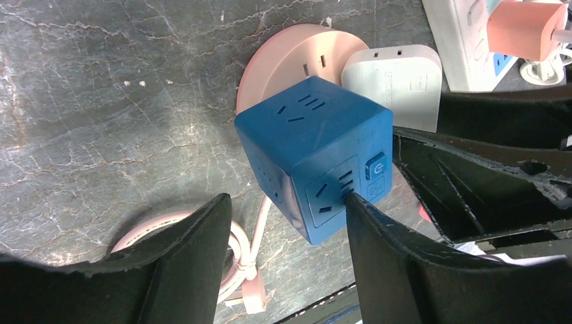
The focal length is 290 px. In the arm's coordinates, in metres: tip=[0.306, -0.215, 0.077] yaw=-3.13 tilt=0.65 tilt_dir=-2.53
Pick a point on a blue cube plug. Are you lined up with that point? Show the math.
Blue cube plug: pixel (316, 131)
Spot straight below the gripper: (286, 199)
Offset right in the image ≈ 0.011 m
Offset up in the image ≈ 0.038 m
Image right, in the arm's axes = (cos(yaw), sin(yaw)) = (cos(-3.13), sin(-3.13)) = (-1.000, -0.012)
Image up, in the arm's axes = (-sin(yaw), cos(yaw)) = (0.012, -1.000)
Move = offset right * image right + offset up * image up = 0.011 * (-1.000, -0.012) + 0.038 * (0.012, -1.000) = (-0.011, -0.038) m
Goal = tip + move = (0.306, -0.215) + (-0.011, -0.038) = (0.295, -0.253) m
Length of the move = sqrt((-0.011)^2 + (-0.038)^2) = 0.040 m
Lined up (within 0.02 m)? 0.040 >= 0.02, so no
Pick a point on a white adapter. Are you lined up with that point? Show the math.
White adapter: pixel (394, 74)
Spot straight below the gripper: (286, 199)
Offset right in the image ≈ 0.080 m
Offset up in the image ≈ 0.051 m
Image right, in the arm's axes = (cos(yaw), sin(yaw)) = (cos(-3.13), sin(-3.13)) = (-1.000, -0.012)
Image up, in the arm's axes = (-sin(yaw), cos(yaw)) = (0.012, -1.000)
Move = offset right * image right + offset up * image up = 0.080 * (-1.000, -0.012) + 0.051 * (0.012, -1.000) = (-0.079, -0.052) m
Goal = tip + move = (0.306, -0.215) + (-0.079, -0.052) = (0.227, -0.267) m
Length of the move = sqrt((-0.079)^2 + (-0.052)^2) = 0.095 m
Lined up (within 0.02 m)? 0.095 >= 0.02, so no
